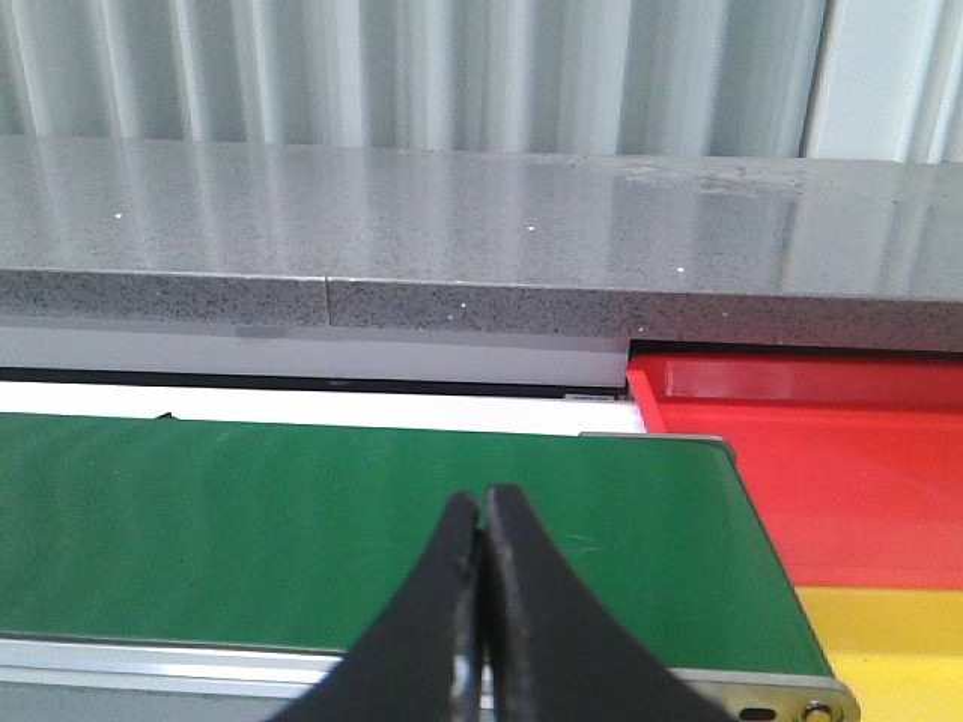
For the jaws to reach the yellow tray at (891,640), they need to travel 183 millimetres right, 173 millimetres down and 173 millimetres forward.
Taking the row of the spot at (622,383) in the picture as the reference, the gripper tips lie below it.
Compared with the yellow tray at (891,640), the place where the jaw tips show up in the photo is higher.
